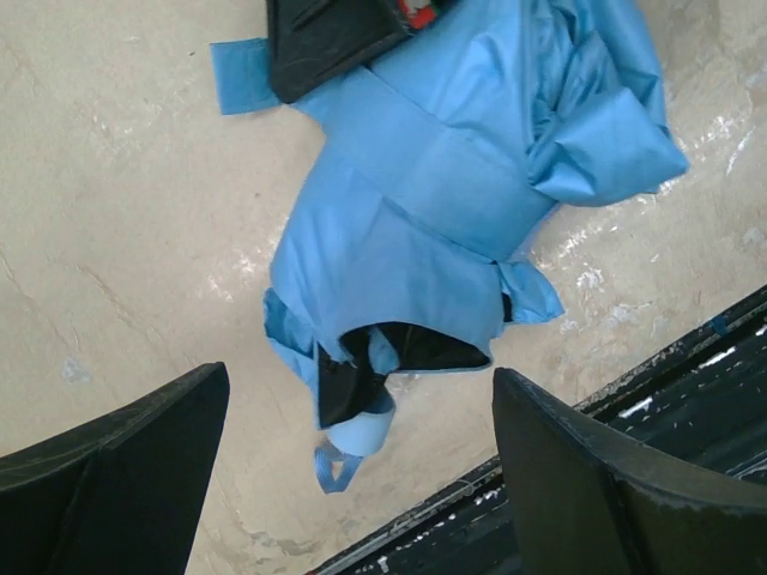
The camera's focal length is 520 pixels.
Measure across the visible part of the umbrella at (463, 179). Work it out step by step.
Physical size ≈ 19.7 cm
Edge pixels: (269, 337), (648, 30)
Apparent size = sqrt((648 - 269)^2 + (337 - 30)^2) = 488 px
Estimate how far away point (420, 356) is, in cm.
20.2
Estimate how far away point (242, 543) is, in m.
0.31
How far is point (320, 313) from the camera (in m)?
0.19
